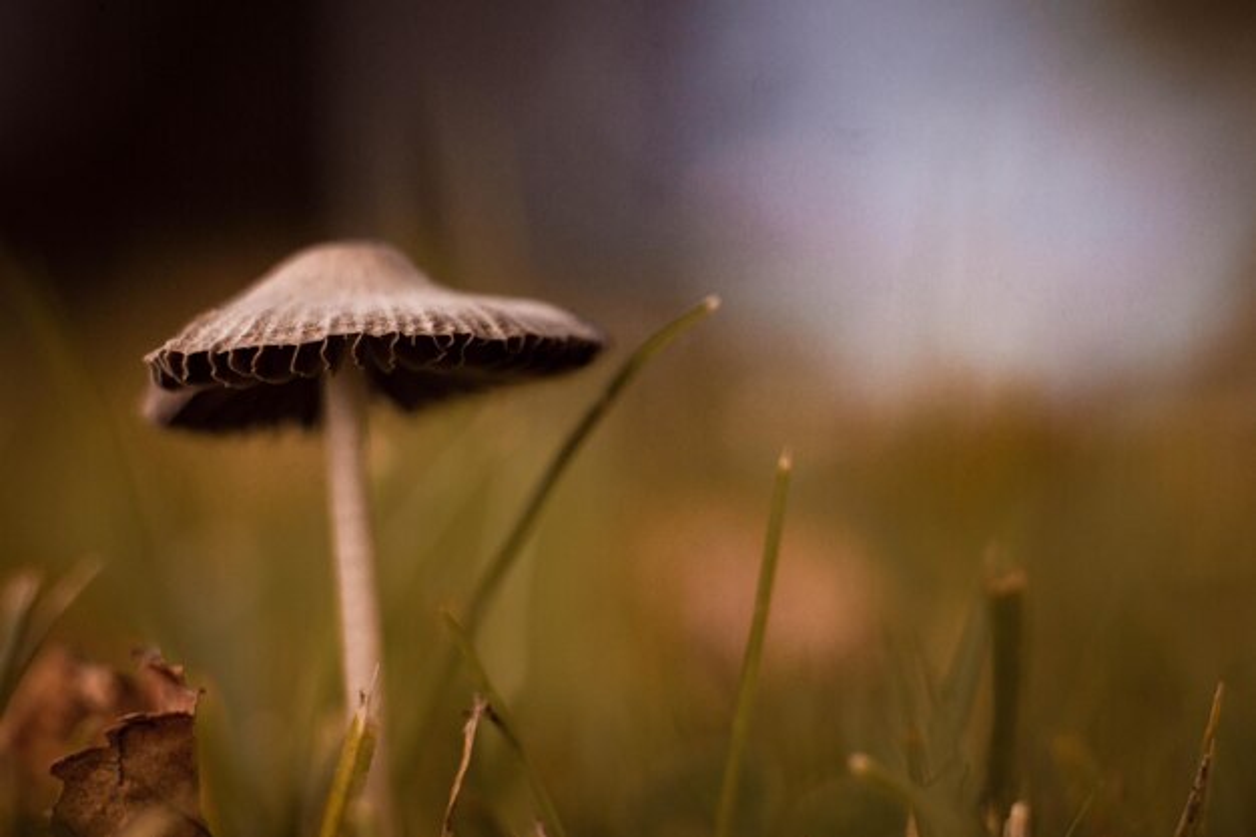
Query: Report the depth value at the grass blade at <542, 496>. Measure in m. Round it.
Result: 0.12 meters
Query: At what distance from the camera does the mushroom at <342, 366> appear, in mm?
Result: 115 millimeters
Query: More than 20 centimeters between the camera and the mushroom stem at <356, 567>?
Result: No
